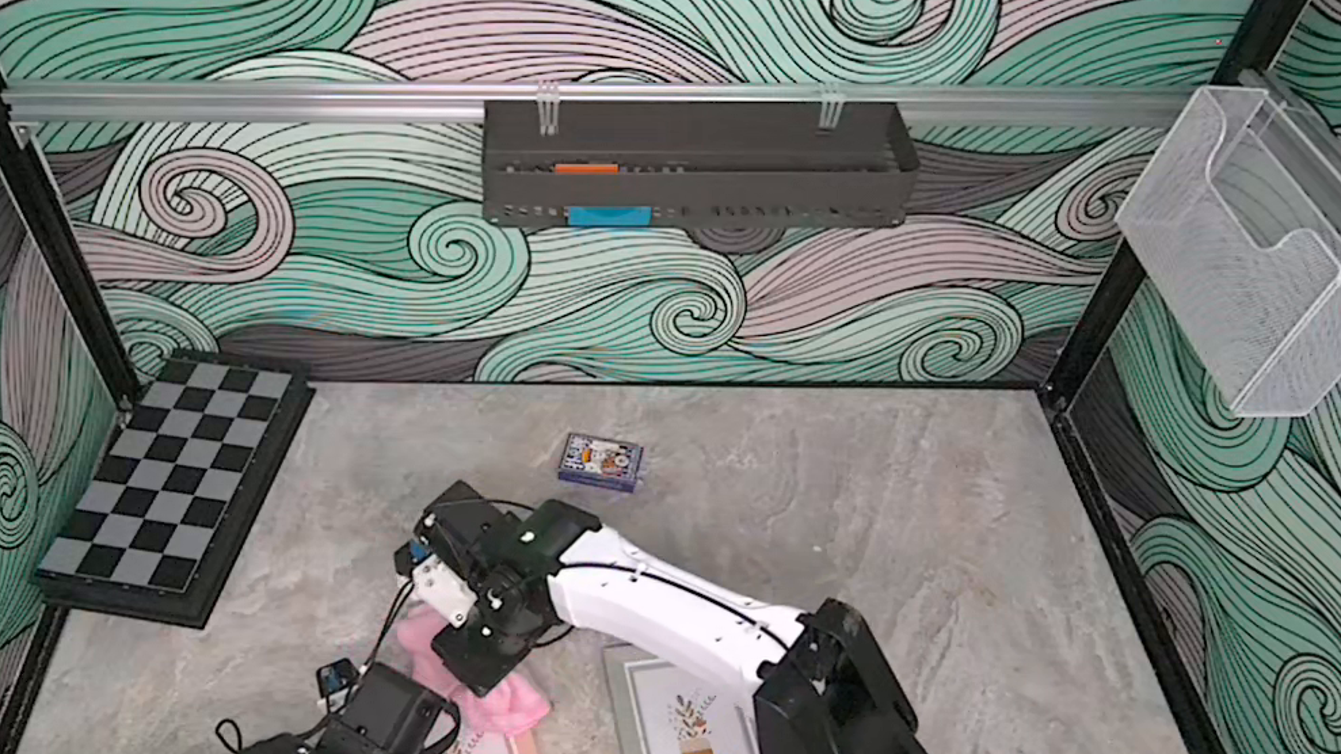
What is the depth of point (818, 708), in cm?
58.2
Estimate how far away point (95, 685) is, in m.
0.97
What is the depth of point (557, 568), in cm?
69.0
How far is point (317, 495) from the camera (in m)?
1.14
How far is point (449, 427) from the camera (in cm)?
120.9
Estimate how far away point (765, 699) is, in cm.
57.5
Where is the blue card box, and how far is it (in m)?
(587, 461), 1.139 m
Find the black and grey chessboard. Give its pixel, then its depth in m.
(156, 533), 1.046 m
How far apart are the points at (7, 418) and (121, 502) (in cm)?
14.0
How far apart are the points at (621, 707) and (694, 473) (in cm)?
32.5
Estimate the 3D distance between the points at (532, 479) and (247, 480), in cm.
32.1
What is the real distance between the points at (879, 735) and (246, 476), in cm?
74.2
